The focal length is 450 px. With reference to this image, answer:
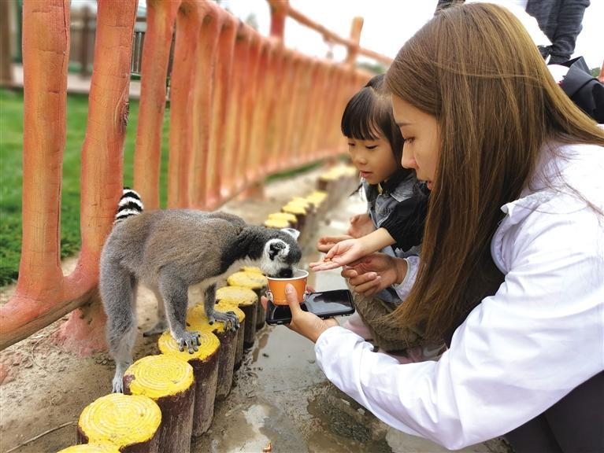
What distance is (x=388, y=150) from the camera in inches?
89.9

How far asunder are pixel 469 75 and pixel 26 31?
4.44ft

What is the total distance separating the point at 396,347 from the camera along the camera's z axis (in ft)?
7.32

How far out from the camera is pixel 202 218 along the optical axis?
209 cm

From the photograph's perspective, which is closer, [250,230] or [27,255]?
[27,255]

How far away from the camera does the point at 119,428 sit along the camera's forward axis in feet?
4.07

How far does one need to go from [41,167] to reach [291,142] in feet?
13.6

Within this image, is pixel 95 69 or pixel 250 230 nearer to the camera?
pixel 95 69

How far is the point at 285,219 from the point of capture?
3387 mm

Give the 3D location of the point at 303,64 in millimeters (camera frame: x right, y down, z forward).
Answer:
(18, -1893, 5273)

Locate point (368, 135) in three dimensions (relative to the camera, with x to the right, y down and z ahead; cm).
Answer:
(33, -46, 226)

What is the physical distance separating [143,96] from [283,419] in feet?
5.38

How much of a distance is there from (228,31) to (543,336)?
2784 millimetres

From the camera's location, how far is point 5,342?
155 centimetres

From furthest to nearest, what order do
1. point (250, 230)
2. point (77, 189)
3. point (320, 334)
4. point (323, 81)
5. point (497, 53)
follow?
point (323, 81), point (77, 189), point (250, 230), point (320, 334), point (497, 53)

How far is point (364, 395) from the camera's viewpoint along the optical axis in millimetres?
1281

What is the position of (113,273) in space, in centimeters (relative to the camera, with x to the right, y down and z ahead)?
(-80, 20, 191)

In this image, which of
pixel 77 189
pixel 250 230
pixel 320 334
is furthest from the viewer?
pixel 77 189

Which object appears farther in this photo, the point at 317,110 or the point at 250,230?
the point at 317,110

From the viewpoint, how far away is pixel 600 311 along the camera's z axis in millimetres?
999

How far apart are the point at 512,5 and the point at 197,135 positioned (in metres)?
1.98

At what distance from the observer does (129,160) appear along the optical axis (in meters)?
5.48

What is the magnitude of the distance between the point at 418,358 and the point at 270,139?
10.5 feet
